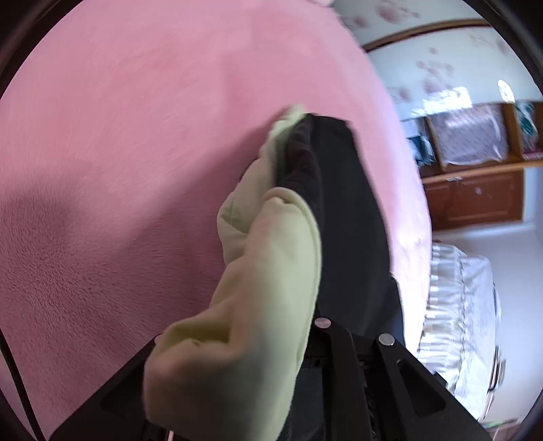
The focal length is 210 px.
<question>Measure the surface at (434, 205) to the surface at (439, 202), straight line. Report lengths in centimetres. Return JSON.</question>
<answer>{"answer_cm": 8.5}</answer>
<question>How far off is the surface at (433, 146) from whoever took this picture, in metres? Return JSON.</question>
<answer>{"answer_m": 1.492}</answer>
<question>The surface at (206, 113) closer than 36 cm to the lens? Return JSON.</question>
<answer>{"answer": true}</answer>
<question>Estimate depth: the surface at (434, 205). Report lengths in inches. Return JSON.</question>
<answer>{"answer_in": 86.3}</answer>
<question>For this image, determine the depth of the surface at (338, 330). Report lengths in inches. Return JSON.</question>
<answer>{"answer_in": 2.9}</answer>
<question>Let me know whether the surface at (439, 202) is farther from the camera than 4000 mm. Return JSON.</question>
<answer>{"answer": false}</answer>
